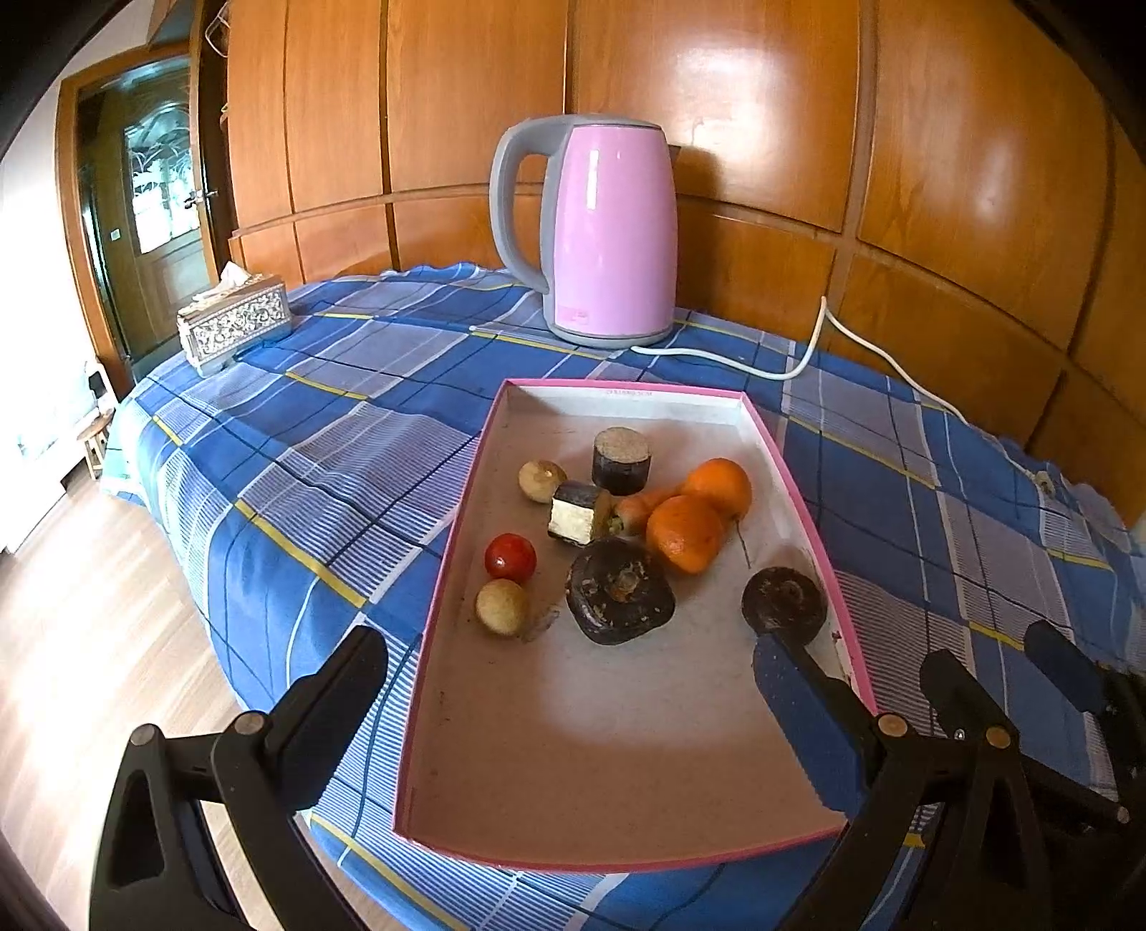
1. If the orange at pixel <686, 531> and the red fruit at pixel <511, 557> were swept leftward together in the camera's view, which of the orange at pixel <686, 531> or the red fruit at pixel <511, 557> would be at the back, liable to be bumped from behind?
the orange
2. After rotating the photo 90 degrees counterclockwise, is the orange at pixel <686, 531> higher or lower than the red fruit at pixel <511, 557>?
higher
